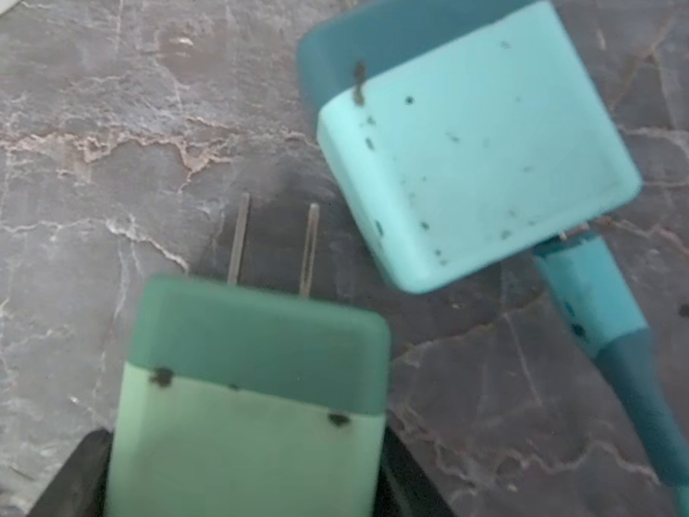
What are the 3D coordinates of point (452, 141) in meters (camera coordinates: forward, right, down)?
(0.088, 0.017, -0.018)

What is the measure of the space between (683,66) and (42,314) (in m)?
0.14

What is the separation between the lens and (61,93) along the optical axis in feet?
0.35

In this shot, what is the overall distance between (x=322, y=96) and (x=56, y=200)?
0.06 metres

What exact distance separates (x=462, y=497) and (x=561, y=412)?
24mm

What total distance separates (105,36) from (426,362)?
0.319 feet

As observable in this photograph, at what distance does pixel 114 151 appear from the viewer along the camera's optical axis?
107mm

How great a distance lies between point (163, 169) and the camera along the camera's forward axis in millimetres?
108

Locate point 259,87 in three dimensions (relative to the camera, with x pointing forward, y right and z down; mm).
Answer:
(111, -19, -36)

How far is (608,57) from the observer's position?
0.12 metres

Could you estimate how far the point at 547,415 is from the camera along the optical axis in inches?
4.48

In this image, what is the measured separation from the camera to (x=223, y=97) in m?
0.11

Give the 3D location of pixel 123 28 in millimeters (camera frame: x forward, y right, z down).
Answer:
(108, -52, -50)

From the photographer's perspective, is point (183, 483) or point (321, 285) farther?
point (321, 285)

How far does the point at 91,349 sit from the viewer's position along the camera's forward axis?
10.5cm

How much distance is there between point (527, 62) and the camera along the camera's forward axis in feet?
0.29

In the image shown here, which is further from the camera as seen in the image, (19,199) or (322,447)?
(19,199)

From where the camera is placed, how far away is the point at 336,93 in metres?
0.09
